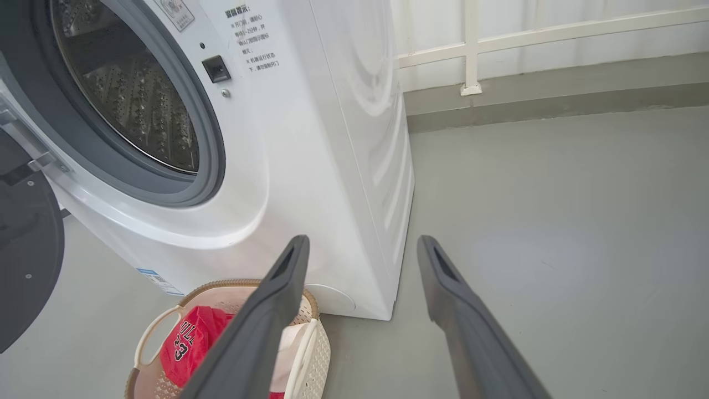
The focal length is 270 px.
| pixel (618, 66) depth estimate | 89.2 cm |
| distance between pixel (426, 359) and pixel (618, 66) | 115.3 cm |
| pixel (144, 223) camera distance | 50.8 cm |
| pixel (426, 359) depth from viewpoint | 45.0 cm |
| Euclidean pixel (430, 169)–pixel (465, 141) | 18.4 cm |
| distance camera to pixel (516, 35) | 87.5 cm |
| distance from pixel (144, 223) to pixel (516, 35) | 115.3 cm |
